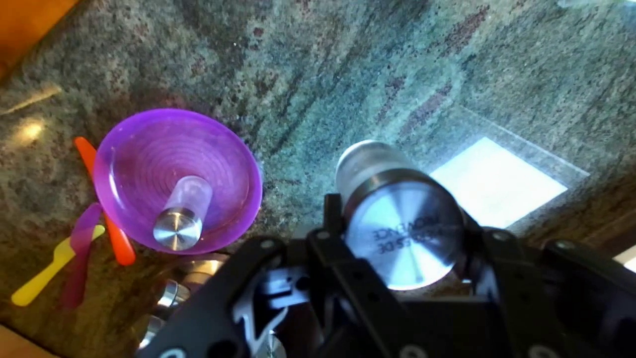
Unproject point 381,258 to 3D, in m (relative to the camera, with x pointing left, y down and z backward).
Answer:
(-0.023, 0.030, -0.139)

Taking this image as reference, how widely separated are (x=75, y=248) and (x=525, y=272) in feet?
1.68

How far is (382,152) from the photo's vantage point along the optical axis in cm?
17.1

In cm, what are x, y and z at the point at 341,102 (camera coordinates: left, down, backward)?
(-2.4, -9.0, -41.9)

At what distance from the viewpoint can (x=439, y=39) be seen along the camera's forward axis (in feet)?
1.31

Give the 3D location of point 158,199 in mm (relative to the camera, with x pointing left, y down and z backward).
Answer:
(197, 23, -442)

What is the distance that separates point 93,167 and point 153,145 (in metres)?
0.07

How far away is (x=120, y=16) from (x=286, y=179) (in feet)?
0.79

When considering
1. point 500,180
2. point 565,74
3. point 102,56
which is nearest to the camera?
point 102,56

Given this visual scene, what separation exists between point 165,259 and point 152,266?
0.070ft

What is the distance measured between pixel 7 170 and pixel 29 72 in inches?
4.76

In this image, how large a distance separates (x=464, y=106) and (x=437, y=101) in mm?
35

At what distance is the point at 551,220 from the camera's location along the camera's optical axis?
1.719 feet

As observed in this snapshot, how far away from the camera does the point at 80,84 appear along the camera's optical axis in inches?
15.07

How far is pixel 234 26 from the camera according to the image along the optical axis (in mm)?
374

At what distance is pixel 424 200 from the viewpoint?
135 millimetres

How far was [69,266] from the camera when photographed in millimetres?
471

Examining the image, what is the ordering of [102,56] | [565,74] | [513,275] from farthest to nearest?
[565,74] > [102,56] > [513,275]

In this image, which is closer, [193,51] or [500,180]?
[193,51]

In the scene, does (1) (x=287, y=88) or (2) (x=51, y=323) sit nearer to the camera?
(1) (x=287, y=88)

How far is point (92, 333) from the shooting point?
1.721 ft

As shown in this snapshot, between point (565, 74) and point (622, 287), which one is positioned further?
point (565, 74)

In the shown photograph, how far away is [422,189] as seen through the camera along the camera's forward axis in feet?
0.44
